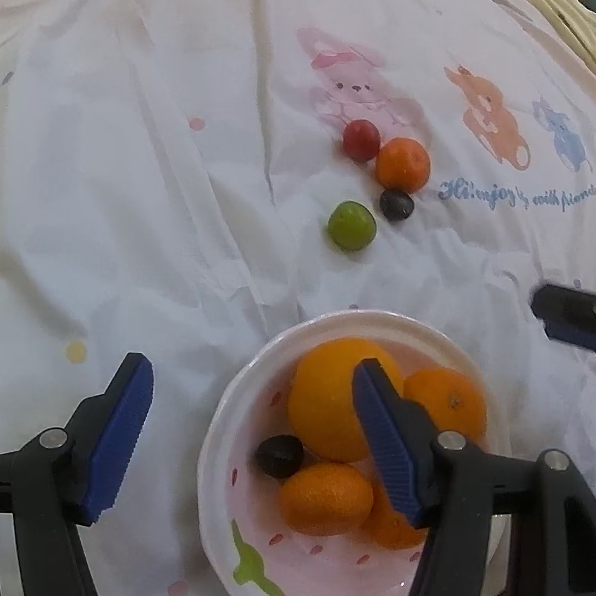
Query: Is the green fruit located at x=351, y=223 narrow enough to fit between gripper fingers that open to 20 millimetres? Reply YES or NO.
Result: NO
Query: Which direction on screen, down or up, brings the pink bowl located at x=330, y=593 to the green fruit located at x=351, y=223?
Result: up
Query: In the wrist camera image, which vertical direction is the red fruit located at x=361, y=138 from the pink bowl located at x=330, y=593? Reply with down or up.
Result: up
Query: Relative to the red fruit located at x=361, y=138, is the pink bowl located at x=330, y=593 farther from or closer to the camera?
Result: closer
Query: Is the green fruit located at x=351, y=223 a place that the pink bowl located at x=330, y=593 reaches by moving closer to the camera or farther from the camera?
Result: farther
